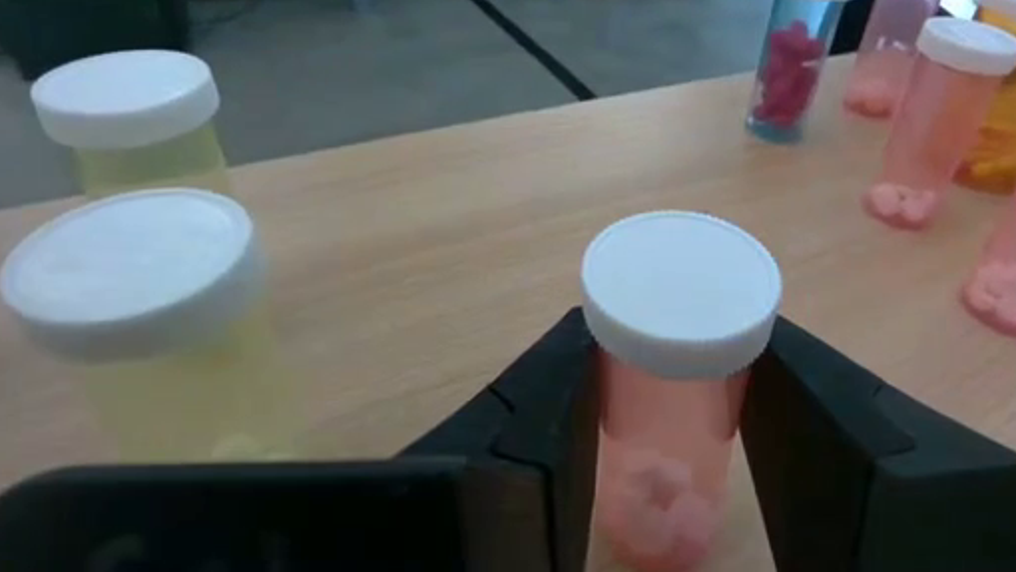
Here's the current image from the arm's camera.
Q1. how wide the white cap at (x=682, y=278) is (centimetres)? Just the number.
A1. 2.4

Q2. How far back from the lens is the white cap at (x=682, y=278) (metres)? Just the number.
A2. 0.082

